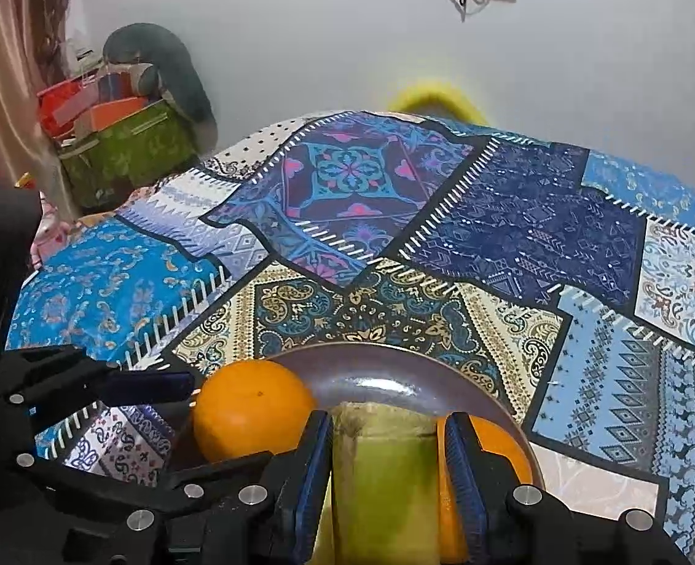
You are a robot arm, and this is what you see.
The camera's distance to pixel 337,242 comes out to 34 centimetres.
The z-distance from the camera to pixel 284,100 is 126 centimetres.
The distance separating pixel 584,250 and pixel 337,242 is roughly 22 centimetres.
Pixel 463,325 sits 26 centimetres from the camera.
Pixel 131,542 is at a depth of 5 centimetres.
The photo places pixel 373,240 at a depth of 34 centimetres.
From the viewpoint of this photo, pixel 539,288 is 27 centimetres away.
